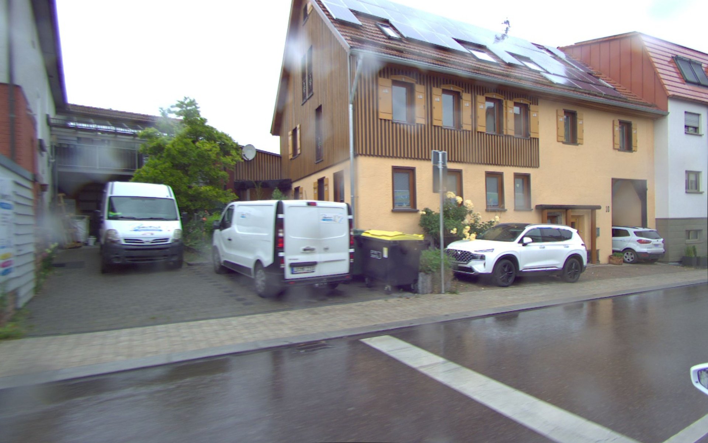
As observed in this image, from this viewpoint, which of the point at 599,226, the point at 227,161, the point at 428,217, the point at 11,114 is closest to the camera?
the point at 11,114

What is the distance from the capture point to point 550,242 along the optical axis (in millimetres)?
10525

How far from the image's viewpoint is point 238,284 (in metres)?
8.41

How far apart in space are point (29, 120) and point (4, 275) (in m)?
5.99

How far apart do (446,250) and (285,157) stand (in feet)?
35.7

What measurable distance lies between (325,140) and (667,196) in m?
17.0

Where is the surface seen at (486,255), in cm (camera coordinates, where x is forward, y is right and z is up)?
(951, 340, -79)

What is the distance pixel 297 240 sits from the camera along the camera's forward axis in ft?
23.3

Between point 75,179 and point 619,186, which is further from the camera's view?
point 619,186

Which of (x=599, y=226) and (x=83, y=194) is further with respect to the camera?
(x=83, y=194)

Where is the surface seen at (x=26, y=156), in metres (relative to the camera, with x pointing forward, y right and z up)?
(8.27, -7.53, 1.47)

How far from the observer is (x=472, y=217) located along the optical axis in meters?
11.7

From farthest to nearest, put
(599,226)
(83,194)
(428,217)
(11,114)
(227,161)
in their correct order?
(83,194), (599,226), (227,161), (428,217), (11,114)

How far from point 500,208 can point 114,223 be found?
1255cm

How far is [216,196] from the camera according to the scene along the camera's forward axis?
50.3 ft

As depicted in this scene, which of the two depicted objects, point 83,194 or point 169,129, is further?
point 83,194

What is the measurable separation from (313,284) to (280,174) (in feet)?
43.1

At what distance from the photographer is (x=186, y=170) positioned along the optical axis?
1472 centimetres

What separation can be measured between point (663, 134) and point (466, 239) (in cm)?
1448

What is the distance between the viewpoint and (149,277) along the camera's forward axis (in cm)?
903

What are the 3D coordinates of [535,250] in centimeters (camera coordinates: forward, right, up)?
(1019, 502, -71)

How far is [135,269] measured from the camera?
9.78 m

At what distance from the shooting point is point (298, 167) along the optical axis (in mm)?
16267
